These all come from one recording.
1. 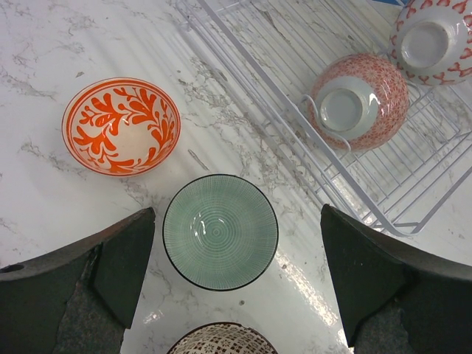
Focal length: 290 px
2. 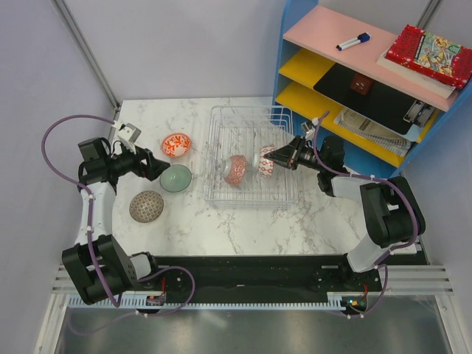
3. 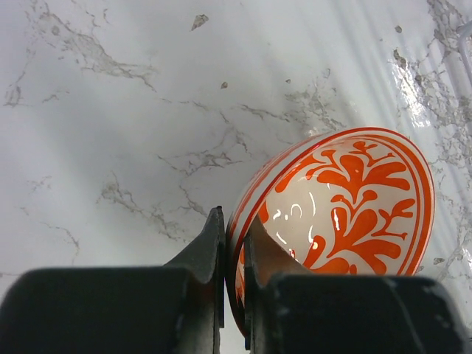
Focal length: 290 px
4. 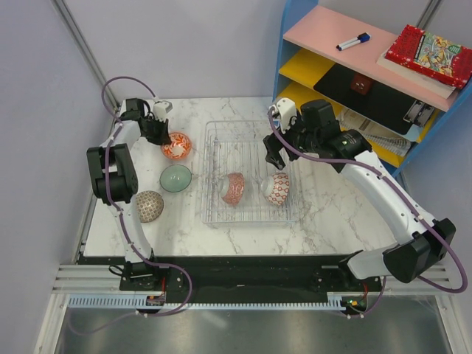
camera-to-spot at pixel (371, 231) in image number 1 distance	0.11 m.
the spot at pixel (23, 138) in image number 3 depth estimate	0.16 m.
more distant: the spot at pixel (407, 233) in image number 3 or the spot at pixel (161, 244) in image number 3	The spot at pixel (161, 244) in image number 3.
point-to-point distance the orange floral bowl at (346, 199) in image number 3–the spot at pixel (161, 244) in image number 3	0.12 m.
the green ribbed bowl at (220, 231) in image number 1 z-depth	0.32 m.
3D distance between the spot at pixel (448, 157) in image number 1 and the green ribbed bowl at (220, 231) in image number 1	0.38 m.
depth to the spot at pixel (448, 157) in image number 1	0.45 m.
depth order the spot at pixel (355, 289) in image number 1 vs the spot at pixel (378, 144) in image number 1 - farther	The spot at pixel (378, 144) in image number 1.
